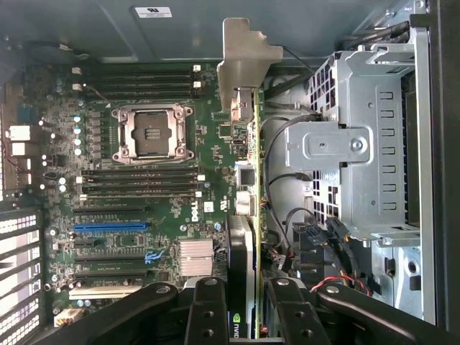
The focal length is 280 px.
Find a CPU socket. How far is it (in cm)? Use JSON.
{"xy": [152, 132], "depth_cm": 35.7}
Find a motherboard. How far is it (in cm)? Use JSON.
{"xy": [141, 159], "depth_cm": 35.6}
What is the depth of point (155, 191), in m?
0.357
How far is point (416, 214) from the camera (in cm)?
27.9
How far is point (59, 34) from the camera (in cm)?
28.9
